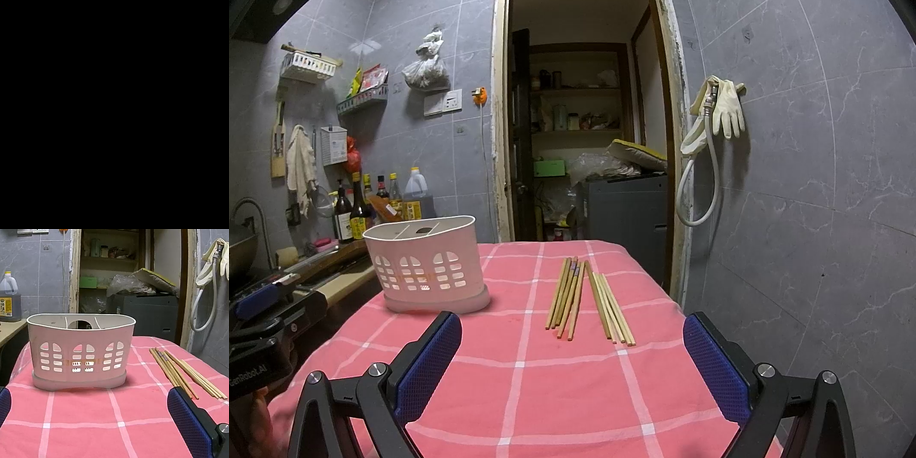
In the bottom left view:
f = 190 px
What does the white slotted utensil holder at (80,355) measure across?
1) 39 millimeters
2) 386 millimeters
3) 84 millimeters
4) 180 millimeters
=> 4)
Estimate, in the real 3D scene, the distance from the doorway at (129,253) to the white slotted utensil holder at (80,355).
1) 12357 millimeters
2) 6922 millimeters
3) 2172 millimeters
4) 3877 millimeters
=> 3)
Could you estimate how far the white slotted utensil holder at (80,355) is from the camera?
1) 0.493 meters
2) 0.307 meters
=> 2)
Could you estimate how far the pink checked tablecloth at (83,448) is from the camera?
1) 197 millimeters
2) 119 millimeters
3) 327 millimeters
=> 1)
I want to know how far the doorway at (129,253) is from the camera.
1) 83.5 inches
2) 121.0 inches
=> 1)
